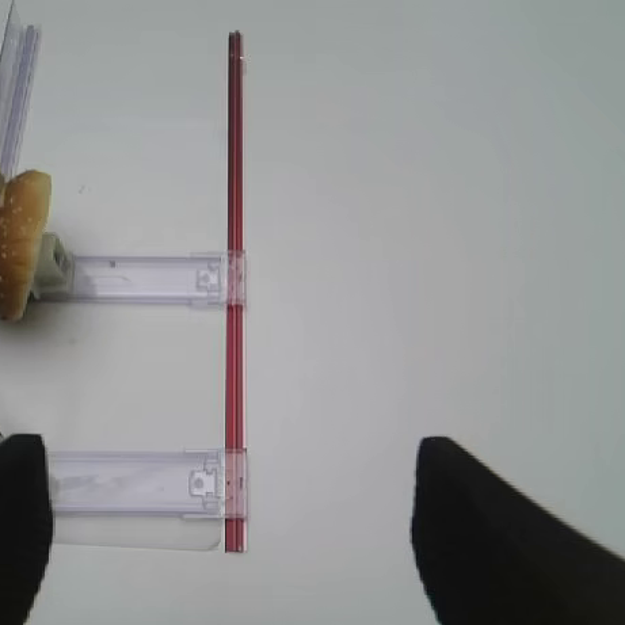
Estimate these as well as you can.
<question>to point at the red strip how must the gripper move in left right and up down
Tell me briefly.</question>
<answer>Just 0.003 m right and 0.180 m down.</answer>
<question>Find the depth of the red strip. Tell me briefly.</question>
<answer>It's about 0.364 m away.</answer>
